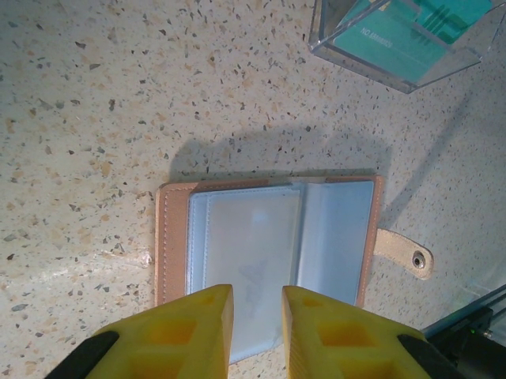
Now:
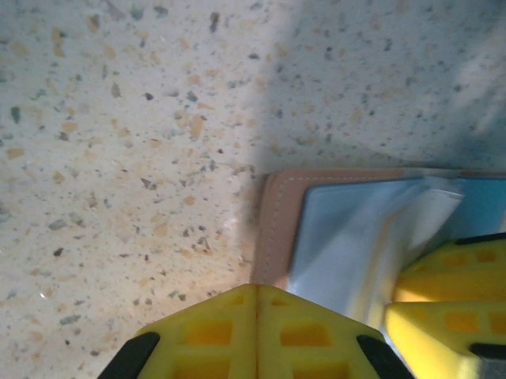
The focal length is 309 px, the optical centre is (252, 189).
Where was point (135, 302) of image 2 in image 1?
[69, 293]
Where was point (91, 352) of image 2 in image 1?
[36, 334]
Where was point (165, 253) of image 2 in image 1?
[90, 255]
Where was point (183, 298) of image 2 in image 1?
[107, 290]
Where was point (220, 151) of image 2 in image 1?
[124, 183]
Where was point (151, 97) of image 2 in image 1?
[72, 152]
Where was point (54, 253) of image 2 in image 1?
[8, 258]
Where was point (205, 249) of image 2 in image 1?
[121, 252]
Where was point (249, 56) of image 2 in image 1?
[138, 122]
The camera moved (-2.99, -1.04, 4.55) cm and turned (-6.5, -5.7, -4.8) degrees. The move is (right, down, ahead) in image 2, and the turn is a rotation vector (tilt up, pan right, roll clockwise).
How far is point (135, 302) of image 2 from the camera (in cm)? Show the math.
In image 1: (69, 293)
Lens distortion: small
Without the rotation = (69, 293) rotated by (6.5, 5.7, 4.8) degrees = (107, 238)
Parallax in y = 238 - 302 = -64 px
Pixels from centre = 238 - 189 = 49 px
Depth = (focal length * move down - pixels from centre * move ahead) / parallax = (309 * (-1.04) - 49 * 4.55) / (-64) = (-321.36 - 222.95) / (-64) = -544.31 / (-64) = 8.5 cm
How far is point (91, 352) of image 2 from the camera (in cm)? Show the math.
In image 1: (36, 334)
Lens distortion: small
Without the rotation = (36, 334) rotated by (6.5, 5.7, 4.8) degrees = (78, 271)
Parallax in y = 271 - 352 = -81 px
Pixels from centre = 271 - 189 = 82 px
Depth = (focal length * move down - pixels from centre * move ahead) / parallax = (309 * (-1.04) - 82 * 4.55) / (-81) = (-321.36 - 373.1) / (-81) = -694.46 / (-81) = 8.6 cm
